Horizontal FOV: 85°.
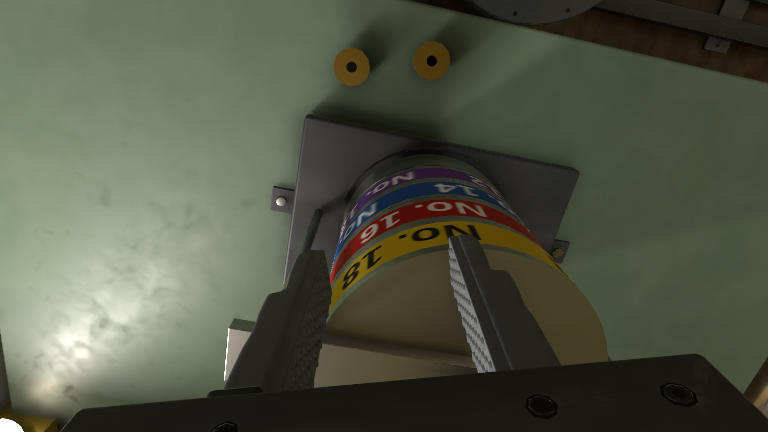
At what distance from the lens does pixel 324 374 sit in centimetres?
20.7

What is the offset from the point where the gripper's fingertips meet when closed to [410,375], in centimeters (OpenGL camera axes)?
(1.1, -5.9, -4.5)

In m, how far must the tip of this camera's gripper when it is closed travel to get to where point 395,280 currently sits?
0.036

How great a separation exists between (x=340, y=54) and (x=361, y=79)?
2.5 cm

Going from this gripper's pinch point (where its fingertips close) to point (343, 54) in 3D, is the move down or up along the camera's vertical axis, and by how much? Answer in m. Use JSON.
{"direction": "up", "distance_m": 0.150}

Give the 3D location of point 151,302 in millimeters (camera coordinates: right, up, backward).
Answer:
(-244, -91, -443)

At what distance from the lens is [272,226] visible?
413mm

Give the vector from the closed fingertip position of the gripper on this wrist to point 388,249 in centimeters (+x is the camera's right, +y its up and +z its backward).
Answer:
(0.0, 0.2, -4.9)

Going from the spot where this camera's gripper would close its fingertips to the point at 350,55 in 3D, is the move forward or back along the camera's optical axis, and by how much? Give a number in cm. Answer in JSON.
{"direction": "forward", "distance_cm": 17.9}

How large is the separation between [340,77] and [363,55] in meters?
0.026

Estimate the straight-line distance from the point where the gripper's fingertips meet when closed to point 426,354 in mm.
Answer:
69

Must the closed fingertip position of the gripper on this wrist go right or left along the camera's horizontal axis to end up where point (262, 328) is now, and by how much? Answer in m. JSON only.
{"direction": "left", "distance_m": 0.035}

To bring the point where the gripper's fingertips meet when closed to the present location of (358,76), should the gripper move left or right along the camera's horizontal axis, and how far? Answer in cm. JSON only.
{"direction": "left", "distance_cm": 2.3}

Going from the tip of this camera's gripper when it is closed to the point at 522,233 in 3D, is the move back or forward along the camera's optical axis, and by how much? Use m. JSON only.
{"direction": "forward", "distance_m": 0.072}

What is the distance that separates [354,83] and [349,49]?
2.6cm

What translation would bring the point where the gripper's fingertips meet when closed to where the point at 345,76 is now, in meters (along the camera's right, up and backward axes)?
(-0.034, 0.134, -0.185)

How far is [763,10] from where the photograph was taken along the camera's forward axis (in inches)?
40.03

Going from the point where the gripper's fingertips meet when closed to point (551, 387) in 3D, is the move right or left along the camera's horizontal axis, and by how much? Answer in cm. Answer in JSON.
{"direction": "right", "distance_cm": 2.5}

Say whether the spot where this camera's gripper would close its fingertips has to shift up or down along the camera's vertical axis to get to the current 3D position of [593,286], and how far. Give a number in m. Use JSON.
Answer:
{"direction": "down", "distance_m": 0.054}

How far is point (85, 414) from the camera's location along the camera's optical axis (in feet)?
0.246
